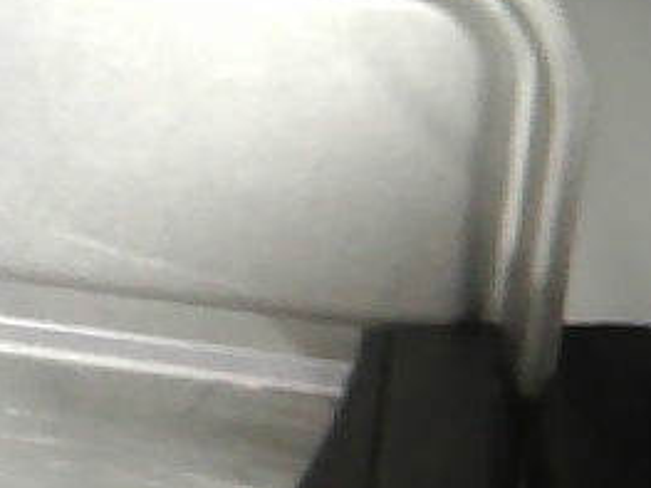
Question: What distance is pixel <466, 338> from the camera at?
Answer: 11 cm, roughly.

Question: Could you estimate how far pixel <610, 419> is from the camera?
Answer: The camera is 9 cm from pixel <610, 419>.

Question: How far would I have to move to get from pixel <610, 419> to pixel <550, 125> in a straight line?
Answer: The distance is about 3 cm.

